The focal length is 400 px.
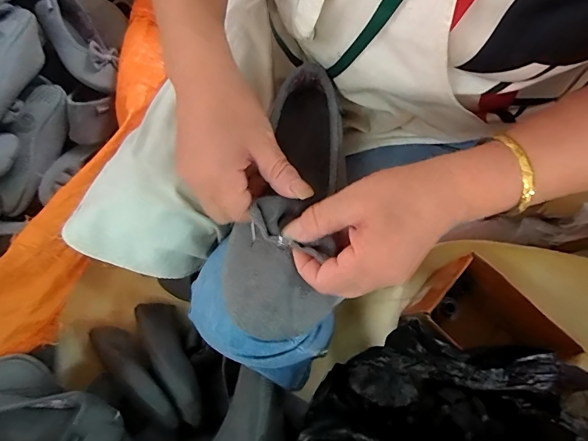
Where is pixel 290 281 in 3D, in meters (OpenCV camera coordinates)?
(-0.003, 0.045, 0.293)

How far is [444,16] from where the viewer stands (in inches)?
8.20

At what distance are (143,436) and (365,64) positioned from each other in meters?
0.689

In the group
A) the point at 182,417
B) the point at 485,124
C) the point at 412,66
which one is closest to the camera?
the point at 412,66

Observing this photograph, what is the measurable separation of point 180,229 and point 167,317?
417mm

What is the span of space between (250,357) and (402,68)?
0.271 metres

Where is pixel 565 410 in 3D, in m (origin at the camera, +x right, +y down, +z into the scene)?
(0.322, 0.226, 0.472)

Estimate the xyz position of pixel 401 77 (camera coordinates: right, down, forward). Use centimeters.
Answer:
(7.6, -10.1, 28.2)

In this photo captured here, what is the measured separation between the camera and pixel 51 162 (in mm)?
692

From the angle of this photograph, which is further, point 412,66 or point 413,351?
point 413,351

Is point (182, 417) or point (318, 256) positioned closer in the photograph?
point (318, 256)

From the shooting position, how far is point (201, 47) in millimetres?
273

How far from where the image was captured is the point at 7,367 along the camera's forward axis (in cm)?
54.7

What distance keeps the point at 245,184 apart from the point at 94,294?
0.575 meters

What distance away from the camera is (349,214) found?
267 millimetres

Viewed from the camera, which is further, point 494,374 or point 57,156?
point 57,156

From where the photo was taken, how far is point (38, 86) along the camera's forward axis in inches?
27.61

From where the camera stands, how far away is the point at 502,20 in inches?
7.91

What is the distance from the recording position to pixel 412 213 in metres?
0.252

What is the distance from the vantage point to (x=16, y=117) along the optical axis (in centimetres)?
66.7

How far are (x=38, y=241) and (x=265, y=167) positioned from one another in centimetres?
44.1

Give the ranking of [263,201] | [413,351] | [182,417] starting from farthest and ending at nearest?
[182,417], [413,351], [263,201]

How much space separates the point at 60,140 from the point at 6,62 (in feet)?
0.454
